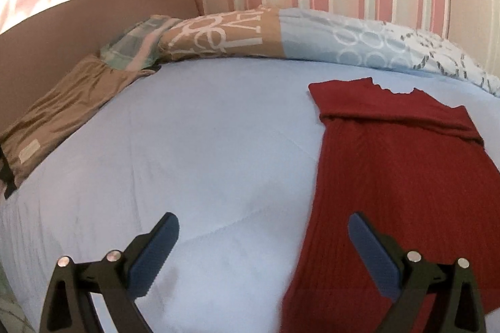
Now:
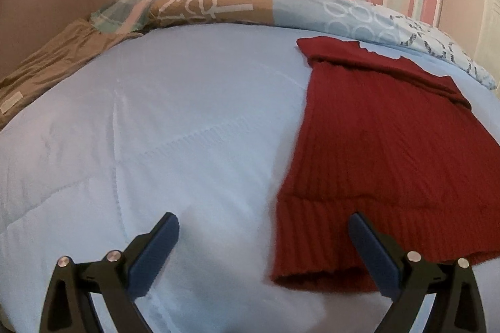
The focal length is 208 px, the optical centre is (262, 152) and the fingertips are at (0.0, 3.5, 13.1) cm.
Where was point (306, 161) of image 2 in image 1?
[316, 252]
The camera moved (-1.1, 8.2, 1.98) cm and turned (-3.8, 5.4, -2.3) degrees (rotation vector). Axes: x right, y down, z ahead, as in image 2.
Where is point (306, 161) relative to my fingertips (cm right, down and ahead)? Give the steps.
Same point in image 1: (316, 252)
Lens distortion: too large to triangulate
Depth ≈ 15.2 cm
Right of the camera = (x − centre x) × depth / focal length = (306 − 262) × 15.2 / 208 = 3.2 cm
Down from the camera = (y − centre y) × depth / focal length = (161 − 152) × 15.2 / 208 = 0.7 cm
Offset = (right, down, depth) − fingertips = (3.2, 0.7, 15.2) − (0.0, 3.5, 13.1) = (3.2, -2.8, 2.1) cm
Between the fingers? no
